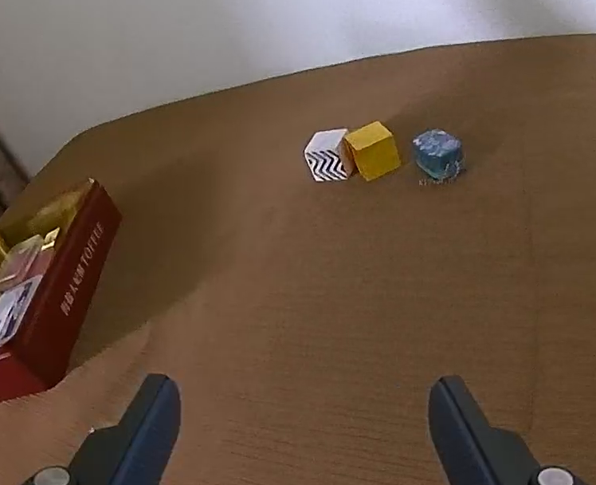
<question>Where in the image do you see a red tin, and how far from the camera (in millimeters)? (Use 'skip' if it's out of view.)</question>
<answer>(56, 304), 367 millimetres</answer>
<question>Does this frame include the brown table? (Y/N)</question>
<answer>Y</answer>
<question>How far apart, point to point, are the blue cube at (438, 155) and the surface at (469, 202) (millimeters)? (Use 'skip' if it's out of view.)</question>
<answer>42</answer>
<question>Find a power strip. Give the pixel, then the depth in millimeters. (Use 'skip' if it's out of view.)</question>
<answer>skip</answer>
